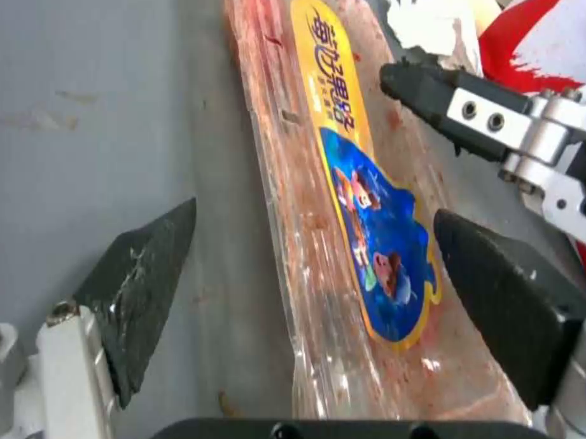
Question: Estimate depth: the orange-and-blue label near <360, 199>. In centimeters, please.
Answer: 12.1

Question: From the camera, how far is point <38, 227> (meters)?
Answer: 0.099

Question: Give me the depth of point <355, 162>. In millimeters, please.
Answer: 127

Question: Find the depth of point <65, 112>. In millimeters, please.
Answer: 117

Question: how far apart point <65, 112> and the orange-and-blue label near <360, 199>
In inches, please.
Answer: 4.6

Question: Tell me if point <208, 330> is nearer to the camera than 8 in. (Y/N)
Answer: Y

